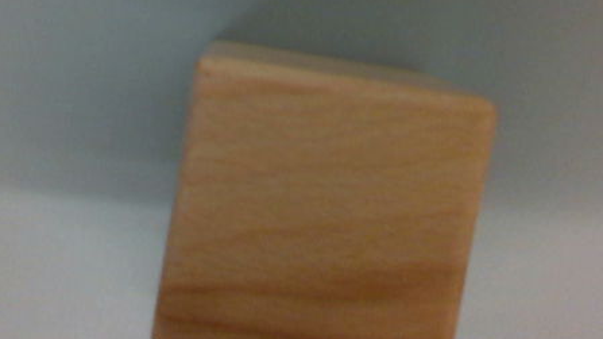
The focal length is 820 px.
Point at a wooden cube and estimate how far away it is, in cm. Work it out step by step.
Pixel: (333, 173)
Endpoints: (178, 190), (471, 238)
Size in pixels = √((471 - 178)² + (238 - 190)²) = 297 px
Real size ≈ 4.2 cm
Depth = focal length · real size / size in pixels = 820 · 4.2 / 297 = 11.6 cm
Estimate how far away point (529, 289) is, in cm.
15.8
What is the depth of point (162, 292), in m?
0.12
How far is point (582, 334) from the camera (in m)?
0.16
